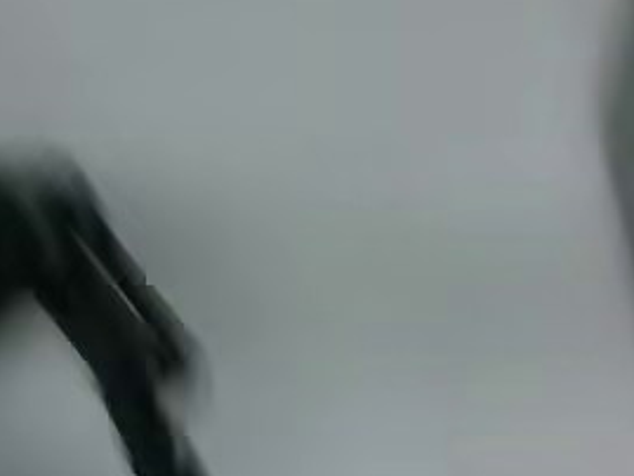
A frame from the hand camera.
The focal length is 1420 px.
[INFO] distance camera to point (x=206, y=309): 40 cm
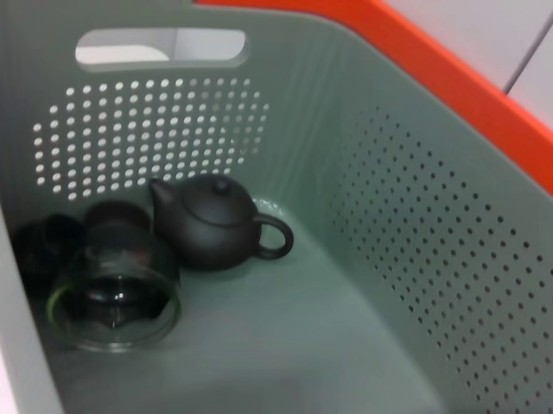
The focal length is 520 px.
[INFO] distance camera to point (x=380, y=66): 35 cm
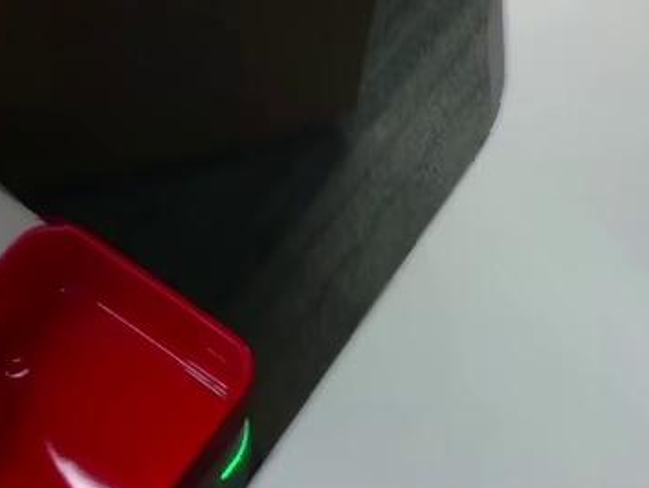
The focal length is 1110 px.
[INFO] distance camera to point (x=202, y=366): 70 cm
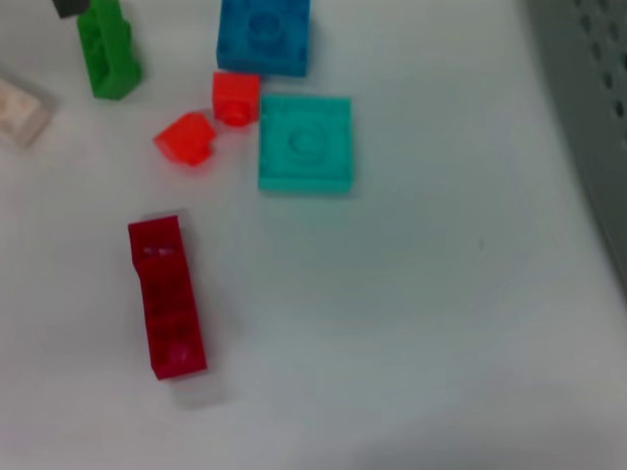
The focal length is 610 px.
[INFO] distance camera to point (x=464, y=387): 20 cm
